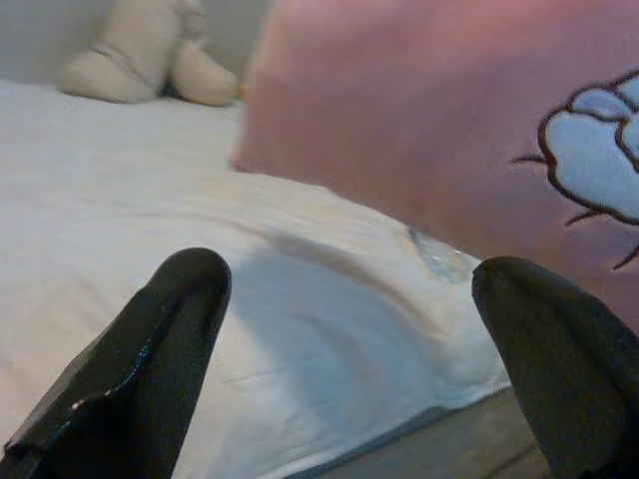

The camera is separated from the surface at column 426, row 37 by 20.8 centimeters.
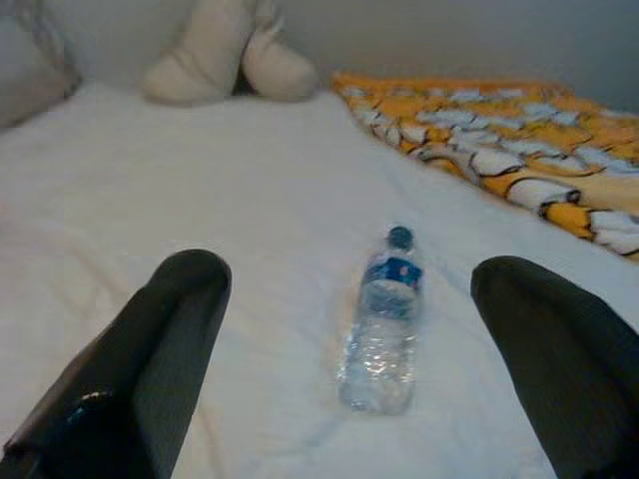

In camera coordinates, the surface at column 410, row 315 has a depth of 39.3 centimeters.
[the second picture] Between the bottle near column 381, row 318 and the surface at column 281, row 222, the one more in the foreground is the bottle near column 381, row 318.
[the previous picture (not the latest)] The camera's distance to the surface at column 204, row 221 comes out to 57.8 centimeters.
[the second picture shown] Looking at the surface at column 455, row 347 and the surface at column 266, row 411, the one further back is the surface at column 455, row 347.
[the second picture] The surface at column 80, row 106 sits 102.2 centimeters from the camera.
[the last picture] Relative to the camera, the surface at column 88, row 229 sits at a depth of 52.9 centimeters.
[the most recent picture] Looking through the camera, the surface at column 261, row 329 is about 38.8 centimeters away.
